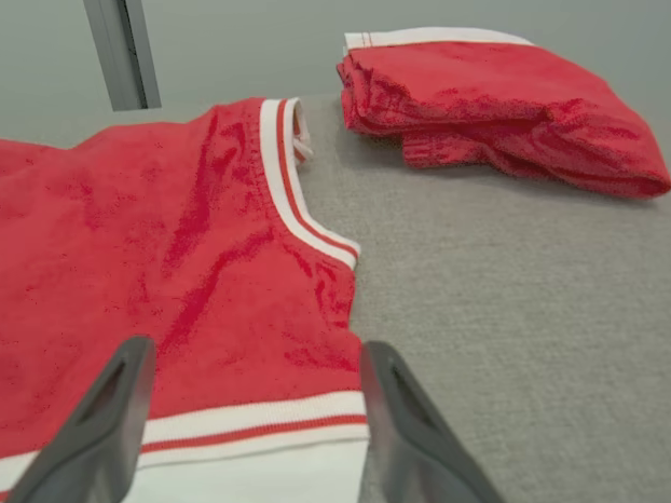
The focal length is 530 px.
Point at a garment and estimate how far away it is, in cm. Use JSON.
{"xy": [484, 103], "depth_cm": 25.0}
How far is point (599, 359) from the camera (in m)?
0.19
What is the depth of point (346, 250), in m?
0.23
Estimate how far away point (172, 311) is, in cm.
20.1
